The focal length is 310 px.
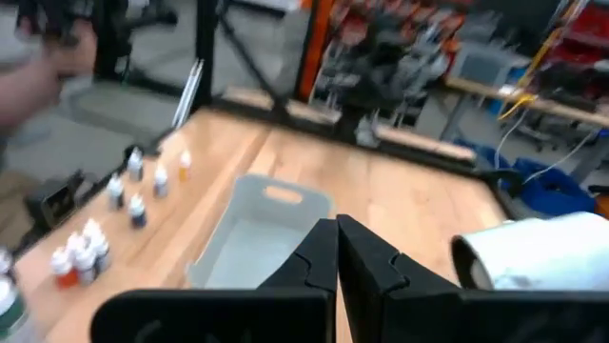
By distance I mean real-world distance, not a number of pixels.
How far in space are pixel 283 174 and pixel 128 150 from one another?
0.283 meters

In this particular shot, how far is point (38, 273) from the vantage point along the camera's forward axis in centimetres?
33.9

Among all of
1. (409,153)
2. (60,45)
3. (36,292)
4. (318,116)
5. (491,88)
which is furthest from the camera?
(491,88)

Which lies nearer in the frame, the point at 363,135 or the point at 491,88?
the point at 363,135

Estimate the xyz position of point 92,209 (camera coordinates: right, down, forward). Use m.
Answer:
(-0.298, 0.051, 0.429)

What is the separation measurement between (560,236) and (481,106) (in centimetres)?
370.5

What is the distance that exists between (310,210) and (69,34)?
56.1cm

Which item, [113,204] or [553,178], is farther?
[553,178]

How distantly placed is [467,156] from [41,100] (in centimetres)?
103.4

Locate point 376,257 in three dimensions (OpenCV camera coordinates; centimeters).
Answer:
(1.7, 2.0, 7.2)

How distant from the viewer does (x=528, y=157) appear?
3.106 m

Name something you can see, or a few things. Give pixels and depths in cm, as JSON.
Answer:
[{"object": "person", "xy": [39, 66], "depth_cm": 63.1}, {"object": "bottles", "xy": [138, 212], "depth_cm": 40.7}]

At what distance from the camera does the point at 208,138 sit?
646 mm

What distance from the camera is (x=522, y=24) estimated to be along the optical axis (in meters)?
3.297

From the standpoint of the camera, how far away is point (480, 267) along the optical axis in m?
0.373

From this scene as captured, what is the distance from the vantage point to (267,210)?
1.513 feet

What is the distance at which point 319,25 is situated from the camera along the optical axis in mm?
2312

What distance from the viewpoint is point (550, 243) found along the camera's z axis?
326 millimetres
